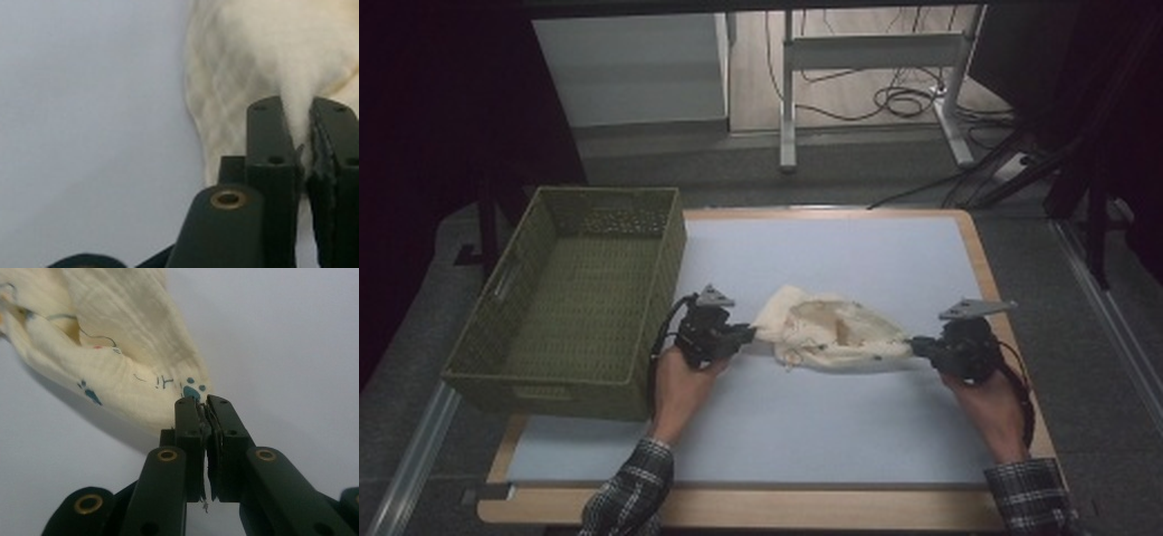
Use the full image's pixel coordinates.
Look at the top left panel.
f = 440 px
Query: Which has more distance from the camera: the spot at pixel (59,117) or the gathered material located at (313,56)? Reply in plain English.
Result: The spot at pixel (59,117), by depth.
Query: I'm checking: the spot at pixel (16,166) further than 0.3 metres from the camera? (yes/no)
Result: No
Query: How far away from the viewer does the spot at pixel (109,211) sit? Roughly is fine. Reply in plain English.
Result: Its depth is about 0.14 metres.
